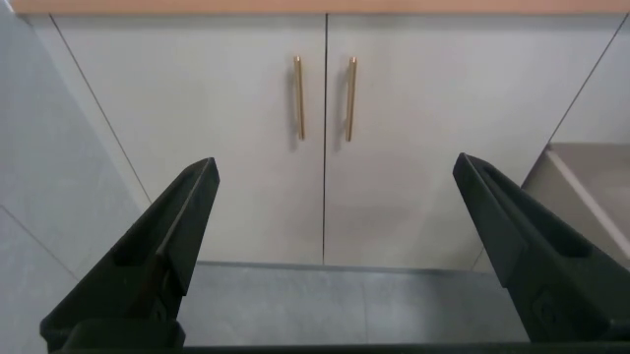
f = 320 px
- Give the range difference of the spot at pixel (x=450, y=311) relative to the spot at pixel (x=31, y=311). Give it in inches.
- 16.2 inches
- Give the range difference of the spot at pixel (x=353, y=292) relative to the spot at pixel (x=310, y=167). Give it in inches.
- 12.3 inches
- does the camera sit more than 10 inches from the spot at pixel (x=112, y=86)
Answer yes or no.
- Yes
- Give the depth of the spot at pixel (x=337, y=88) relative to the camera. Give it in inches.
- 20.5 inches
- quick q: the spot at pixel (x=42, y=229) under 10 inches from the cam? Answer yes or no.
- No
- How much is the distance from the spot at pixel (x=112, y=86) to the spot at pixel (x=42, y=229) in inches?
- 10.5 inches
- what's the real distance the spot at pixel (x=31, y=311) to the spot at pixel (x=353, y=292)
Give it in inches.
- 29.5 inches
